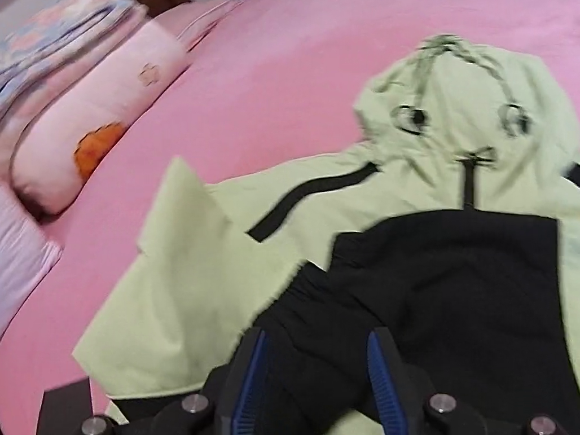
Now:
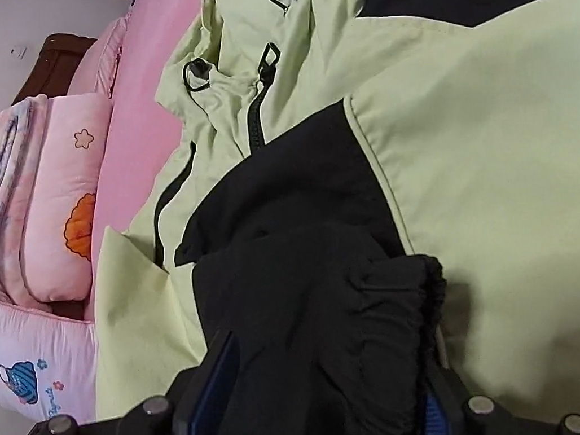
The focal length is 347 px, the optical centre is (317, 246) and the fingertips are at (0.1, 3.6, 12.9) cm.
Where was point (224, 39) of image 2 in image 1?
[436, 111]
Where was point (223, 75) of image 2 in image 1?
[436, 137]
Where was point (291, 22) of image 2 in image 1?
[520, 148]
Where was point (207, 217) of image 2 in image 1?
[402, 228]
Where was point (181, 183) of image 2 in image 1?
[344, 185]
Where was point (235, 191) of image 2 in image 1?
[443, 226]
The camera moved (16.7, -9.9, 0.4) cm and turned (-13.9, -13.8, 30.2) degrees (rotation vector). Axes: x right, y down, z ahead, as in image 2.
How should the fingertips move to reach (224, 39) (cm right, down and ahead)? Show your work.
In image 1: (436, 111)
Lens distortion: too large to triangulate
Depth ≈ 24.6 cm
Right of the camera ≈ -7.8 cm
Down from the camera ≈ -17.5 cm
From the fingertips = (right, down, depth) - fingertips = (-7.8, -17.5, 24.6) - (0.1, 3.6, 12.9) = (-7.9, -21.1, 11.7) cm
Is that point where the fingertips would close? no
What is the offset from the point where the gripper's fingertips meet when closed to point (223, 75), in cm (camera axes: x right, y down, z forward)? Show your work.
In image 1: (436, 137)
Lens distortion: too large to triangulate
Depth ≈ 24.0 cm
Right of the camera ≈ -7.4 cm
Down from the camera ≈ -13.4 cm
From the fingertips = (right, down, depth) - fingertips = (-7.4, -13.4, 24.0) - (0.1, 3.6, 12.9) = (-7.5, -17.0, 11.1) cm
Is that point where the fingertips would close? no
